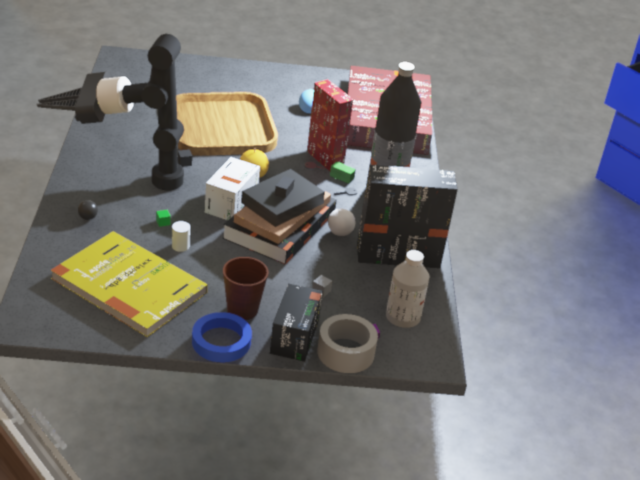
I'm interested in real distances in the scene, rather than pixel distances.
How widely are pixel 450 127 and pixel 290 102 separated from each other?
1.341 m

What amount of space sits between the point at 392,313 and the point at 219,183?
465 millimetres

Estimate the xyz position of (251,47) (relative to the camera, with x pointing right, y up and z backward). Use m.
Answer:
(-0.268, 0.752, -4.199)

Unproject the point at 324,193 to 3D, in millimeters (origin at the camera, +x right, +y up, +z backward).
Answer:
(9, 95, -2194)

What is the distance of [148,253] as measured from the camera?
6.823 feet

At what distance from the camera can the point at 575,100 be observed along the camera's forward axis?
412.4 cm

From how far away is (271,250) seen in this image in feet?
6.990

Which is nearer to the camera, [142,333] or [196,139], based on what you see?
[142,333]

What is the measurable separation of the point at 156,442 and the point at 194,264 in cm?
64.0

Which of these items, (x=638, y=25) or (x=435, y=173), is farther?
(x=638, y=25)

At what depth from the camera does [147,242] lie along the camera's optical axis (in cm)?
214.1

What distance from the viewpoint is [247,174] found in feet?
7.332

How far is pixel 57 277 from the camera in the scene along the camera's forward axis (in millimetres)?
2011

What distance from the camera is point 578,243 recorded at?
11.069ft

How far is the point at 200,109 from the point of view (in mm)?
2564

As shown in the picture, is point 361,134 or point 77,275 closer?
point 77,275

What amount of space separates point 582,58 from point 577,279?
1.507 metres

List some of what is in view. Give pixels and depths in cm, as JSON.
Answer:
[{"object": "cube", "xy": [322, 285], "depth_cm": 204.8}, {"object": "ball", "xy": [87, 210], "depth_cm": 215.3}]
